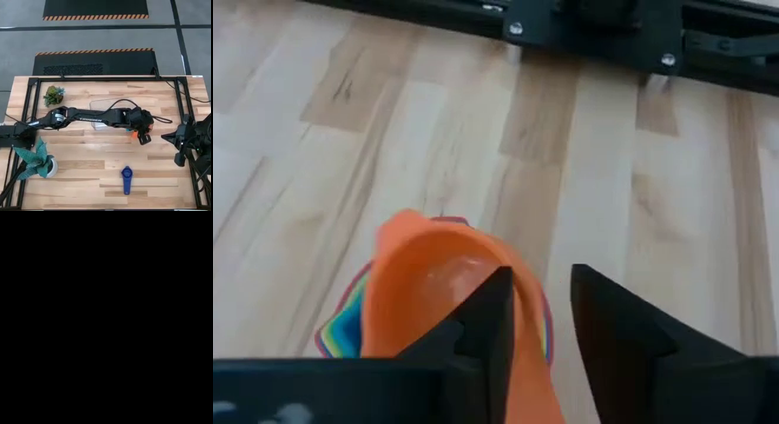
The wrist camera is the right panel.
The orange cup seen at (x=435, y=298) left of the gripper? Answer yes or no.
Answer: Yes
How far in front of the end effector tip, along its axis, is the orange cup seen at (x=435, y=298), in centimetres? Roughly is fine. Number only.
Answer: 3
